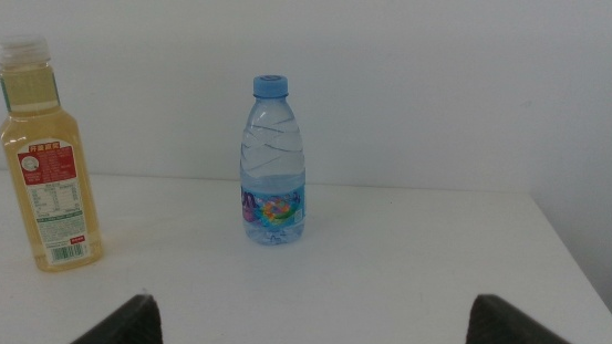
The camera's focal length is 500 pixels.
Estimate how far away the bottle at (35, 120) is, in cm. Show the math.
Actual size ≈ 20.5 cm
Edge pixels: (16, 37), (71, 268)
Size in pixels = sqrt((71 - 16)^2 + (268 - 37)^2) = 237 px
Depth = focal length * actual size / size in pixels = 500 * 20.5 / 237 = 43.2 cm
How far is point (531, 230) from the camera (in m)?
0.54
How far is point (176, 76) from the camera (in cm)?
61.2
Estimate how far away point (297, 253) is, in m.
0.50
